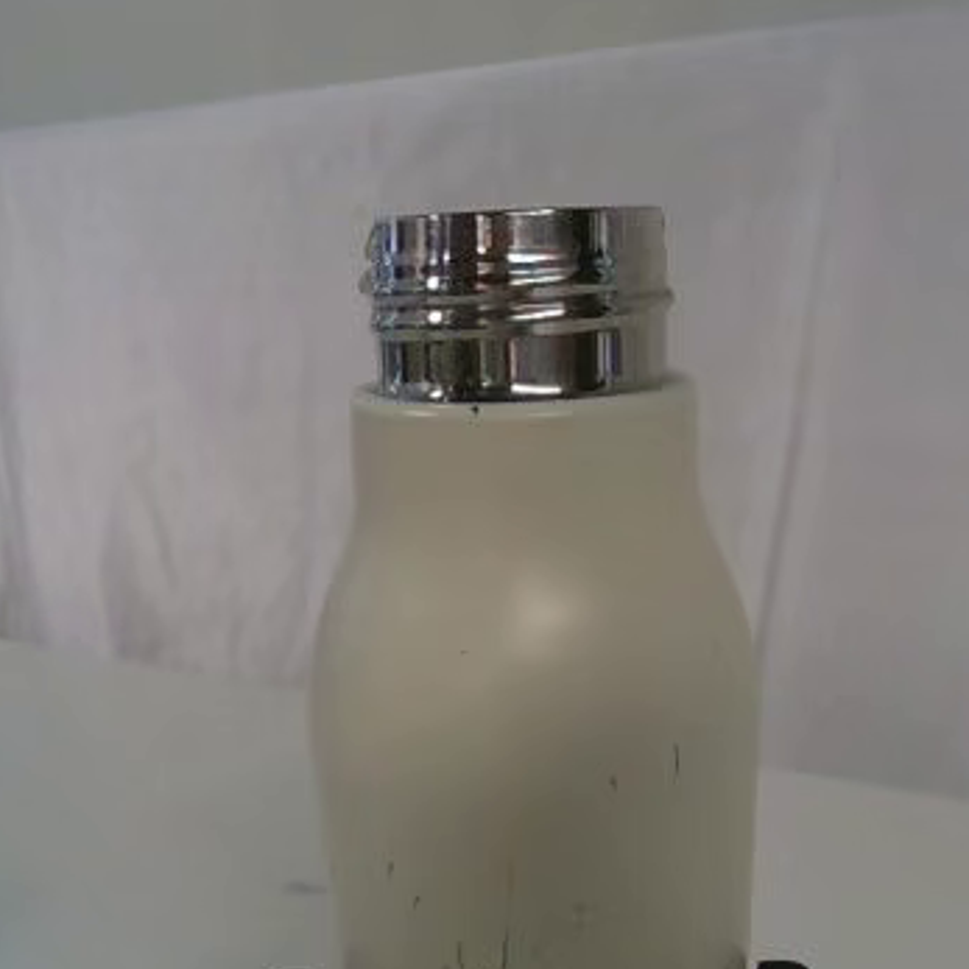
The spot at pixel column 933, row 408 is 15.0 cm above the table.
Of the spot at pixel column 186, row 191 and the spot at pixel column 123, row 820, the spot at pixel column 186, row 191 is higher.
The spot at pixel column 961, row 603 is 6.4 cm above the table.
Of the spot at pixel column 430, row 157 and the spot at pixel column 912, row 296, the spot at pixel column 430, row 157 is higher.
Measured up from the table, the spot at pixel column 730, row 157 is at 25.6 cm.
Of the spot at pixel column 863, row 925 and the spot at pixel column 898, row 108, the spot at pixel column 898, row 108 is higher.
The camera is 21.9 cm above the table.
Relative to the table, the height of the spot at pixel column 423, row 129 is 28.2 cm.
